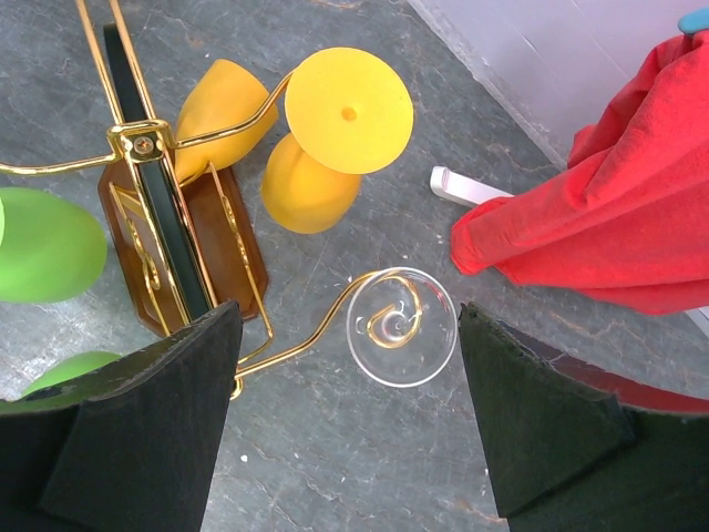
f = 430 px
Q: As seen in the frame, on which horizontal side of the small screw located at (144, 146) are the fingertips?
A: right
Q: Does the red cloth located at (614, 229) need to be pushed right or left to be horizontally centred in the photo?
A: left
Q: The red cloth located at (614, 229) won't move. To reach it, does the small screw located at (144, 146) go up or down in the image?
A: down
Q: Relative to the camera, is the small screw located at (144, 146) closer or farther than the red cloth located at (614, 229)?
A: closer
